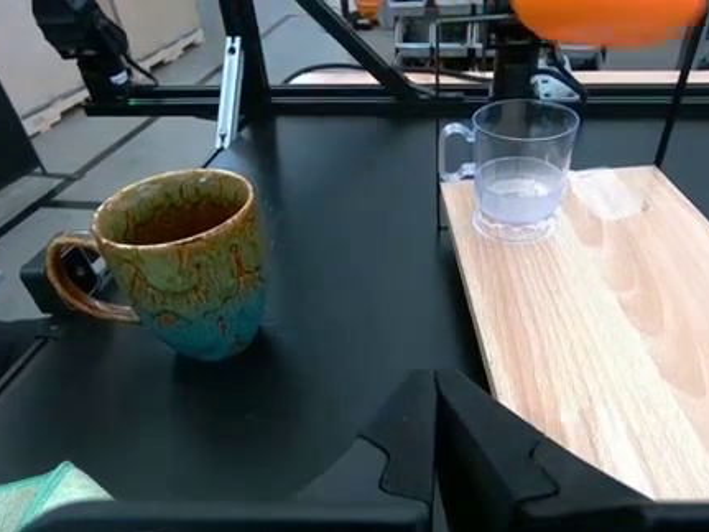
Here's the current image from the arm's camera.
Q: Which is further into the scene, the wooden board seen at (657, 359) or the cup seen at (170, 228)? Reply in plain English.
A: Of the wooden board seen at (657, 359) and the cup seen at (170, 228), the more distant from the viewpoint is the cup.
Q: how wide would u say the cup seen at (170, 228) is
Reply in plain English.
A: Side to side, the width of the cup seen at (170, 228) is about 146 mm.
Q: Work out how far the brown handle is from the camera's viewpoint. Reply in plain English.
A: The camera is separated from the brown handle by 379 mm.
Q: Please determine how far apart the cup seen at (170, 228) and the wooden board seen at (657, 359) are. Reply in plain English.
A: Taking depth into account, the cup seen at (170, 228) and the wooden board seen at (657, 359) are 334 mm apart.
